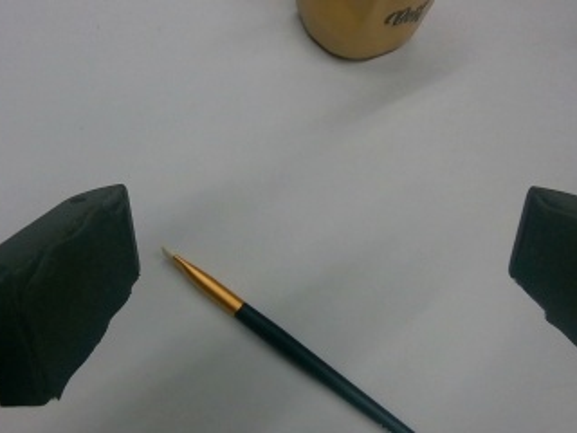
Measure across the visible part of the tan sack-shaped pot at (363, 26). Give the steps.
Physical size ~ 6.9 cm
Edge pixels: (305, 30), (417, 30)
Size in pixels = 417 - 305 = 112 px
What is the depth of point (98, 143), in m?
0.187
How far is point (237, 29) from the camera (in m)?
0.240
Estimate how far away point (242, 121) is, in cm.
20.9
